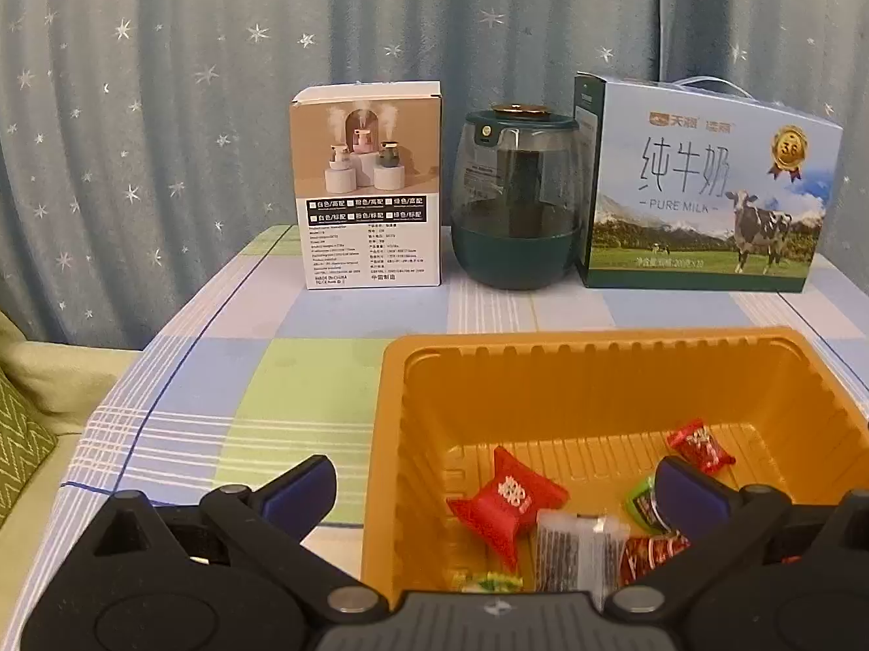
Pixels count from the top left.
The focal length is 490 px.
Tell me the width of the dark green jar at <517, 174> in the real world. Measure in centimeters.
My estimate is 11.7 cm.
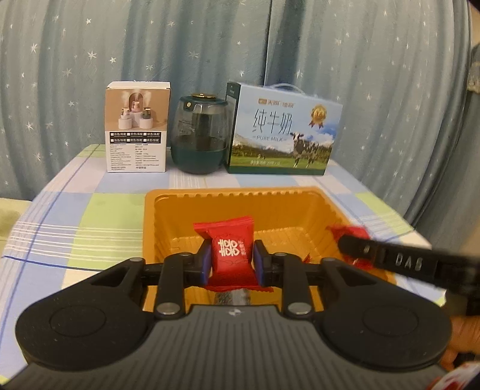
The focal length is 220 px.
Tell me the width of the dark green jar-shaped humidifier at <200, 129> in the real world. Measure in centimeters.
My estimate is 11.8 cm.
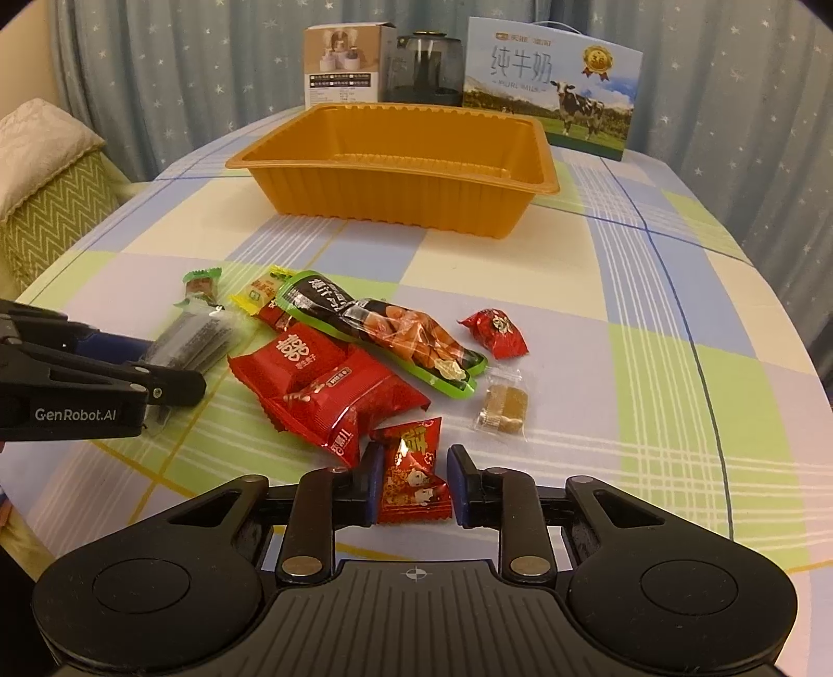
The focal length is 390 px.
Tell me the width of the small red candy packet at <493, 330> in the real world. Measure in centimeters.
My estimate is 2.1 cm.
